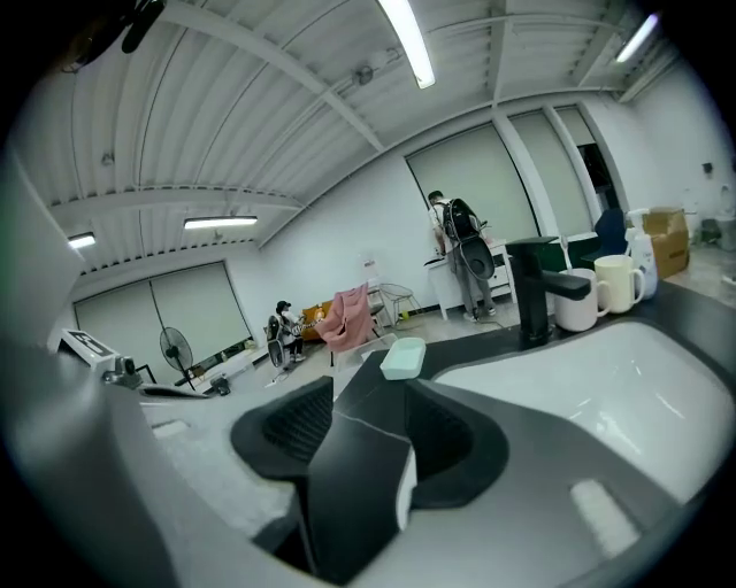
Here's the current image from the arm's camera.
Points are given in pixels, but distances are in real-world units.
The vector from pixel (450,369) to pixel (290,165) has a length of 3.02 m.
Relative to the camera, pixel (384,276) sits at a depth of 2.98 m.
The range from the camera to pixel (508,339) is 0.29 m.
Looking at pixel (274,225) and pixel (450,369), what sits nearer the lens is pixel (450,369).
In the comparison between pixel (232,329) and pixel (290,165), the closer to the camera is pixel (290,165).
The vector from pixel (384,276) to pixel (508,339) has a length of 2.72 m.
